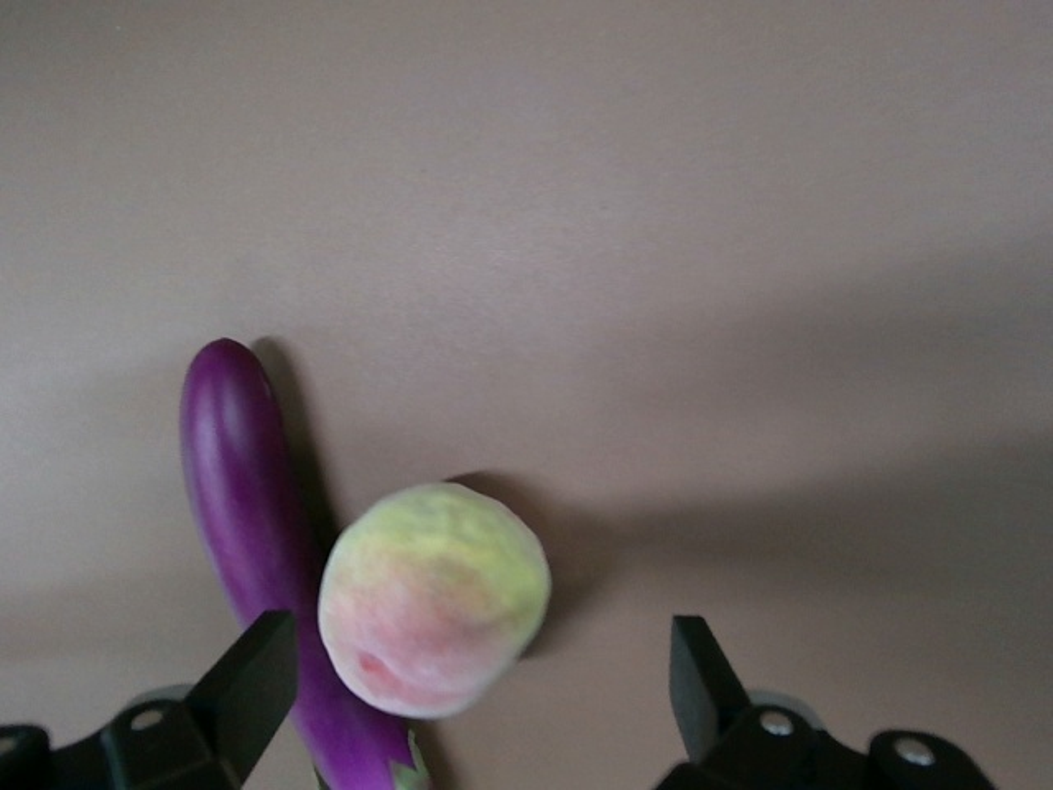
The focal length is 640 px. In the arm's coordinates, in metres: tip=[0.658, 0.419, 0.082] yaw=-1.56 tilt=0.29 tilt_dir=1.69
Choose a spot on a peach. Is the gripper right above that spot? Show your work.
Peach: at (436, 583)
Spot straight below the gripper: (539, 556)
Gap right in the picture ≈ -0.024 m
Gap up in the picture ≈ 0.000 m
Picture right, in the arm's axes = (cos(yaw), sin(yaw)) = (cos(-1.56), sin(-1.56)) = (0.011, -1.000)
Picture up, in the arm's axes = (-sin(yaw), cos(yaw)) = (1.000, 0.011)
Move = gap right × picture right + gap up × picture up = -0.024 × (0.011, -1.000) + 0.000 × (1.000, 0.011) = (0.000, 0.024) m
New position = tip + move = (0.658, 0.419) + (0.000, 0.024) = (0.658, 0.443) m
Length of the move = √(0.000² + 0.024²) = 0.024 m
Lined up (within 0.02 m)? 0.024 ≥ 0.02, so no
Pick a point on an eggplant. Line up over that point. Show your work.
Eggplant: at (250, 514)
Spot straight below the gripper: (539, 556)
Gap right in the picture ≈ -0.104 m
Gap up in the picture ≈ 0.009 m
Picture right, in the arm's axes = (cos(yaw), sin(yaw)) = (cos(-1.56), sin(-1.56)) = (0.011, -1.000)
Picture up, in the arm's axes = (-sin(yaw), cos(yaw)) = (1.000, 0.011)
Move = gap right × picture right + gap up × picture up = -0.104 × (0.011, -1.000) + 0.009 × (1.000, 0.011) = (0.008, 0.104) m
New position = tip + move = (0.658, 0.419) + (0.008, 0.104) = (0.666, 0.523) m
Length of the move = √(0.008² + 0.104²) = 0.104 m
Lined up already (within 0.02 m)? 0.104 ≥ 0.02, so no
